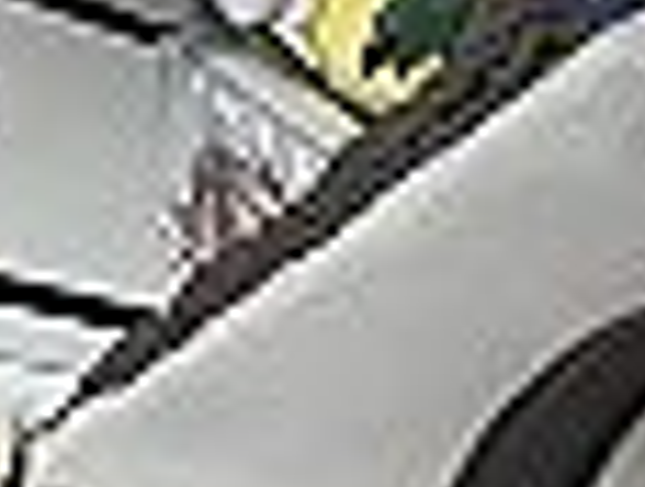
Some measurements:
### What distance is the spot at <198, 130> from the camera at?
79.4 centimetres

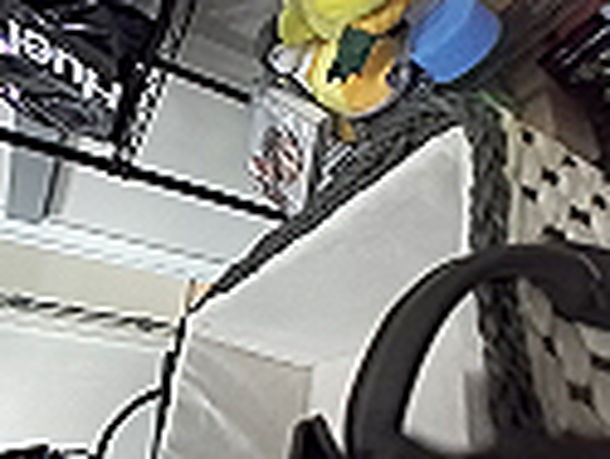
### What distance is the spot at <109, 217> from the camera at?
165.1 centimetres

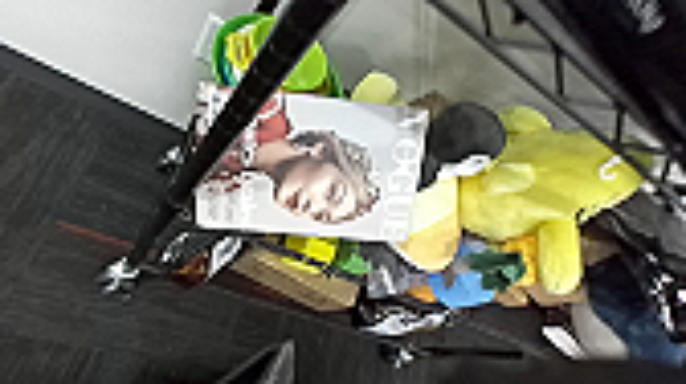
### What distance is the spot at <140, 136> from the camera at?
101.7 centimetres

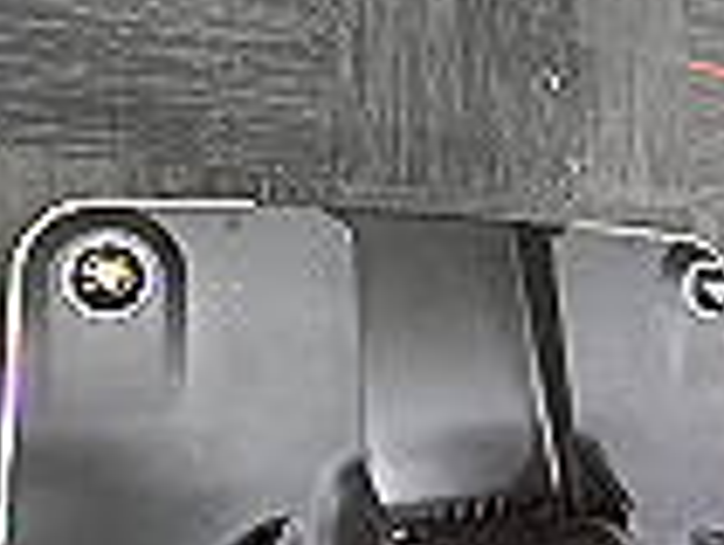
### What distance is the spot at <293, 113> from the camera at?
76.0 centimetres

